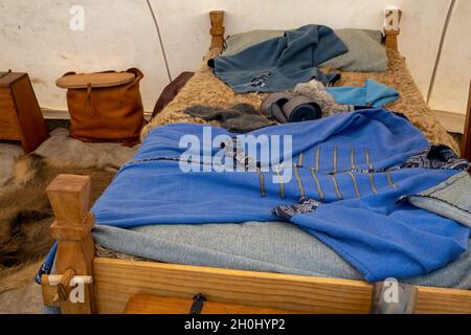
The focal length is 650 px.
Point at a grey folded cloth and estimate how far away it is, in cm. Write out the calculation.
Position in the image: (231, 117)
Edge pixels: (185, 110), (275, 124)
Apparent span = √((275 - 185)² + (124 - 110)²) = 91 px
True span ≈ 37.5 cm
Depth = focal length × true span / apparent span = 650 × 37.5 / 91 = 267.9 cm
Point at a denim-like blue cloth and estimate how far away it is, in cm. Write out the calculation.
Position in the image: (318, 178)
Edge pixels: (117, 175), (466, 228)
Apparent span = √((466 - 117)² + (228 - 175)²) = 353 px
True span ≈ 118.0 cm
Depth = focal length × true span / apparent span = 650 × 118.0 / 353 = 217.3 cm
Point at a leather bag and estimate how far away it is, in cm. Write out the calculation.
Position in the image: (105, 106)
Edge pixels: (57, 84), (144, 121)
Apparent span = √((144 - 57)² + (121 - 84)²) = 95 px
True span ≈ 54.8 cm
Depth = focal length × true span / apparent span = 650 × 54.8 / 95 = 374.9 cm
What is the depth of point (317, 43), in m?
3.402
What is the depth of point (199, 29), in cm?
383.0
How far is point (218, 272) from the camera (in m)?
1.939
